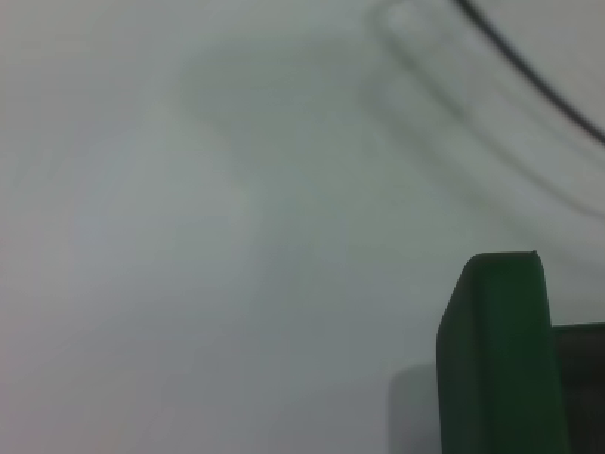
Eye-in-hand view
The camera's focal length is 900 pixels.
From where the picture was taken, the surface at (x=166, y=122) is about 0.34 m away.
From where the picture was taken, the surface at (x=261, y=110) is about 0.33 m away.
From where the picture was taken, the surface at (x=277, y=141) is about 0.32 m away.
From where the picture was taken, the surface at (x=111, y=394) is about 0.30 m away.
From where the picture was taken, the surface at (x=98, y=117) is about 0.34 m away.
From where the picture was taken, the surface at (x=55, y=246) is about 0.33 m away.
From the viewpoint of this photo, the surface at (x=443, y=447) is 0.27 m away.
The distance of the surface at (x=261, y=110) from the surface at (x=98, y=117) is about 0.06 m.
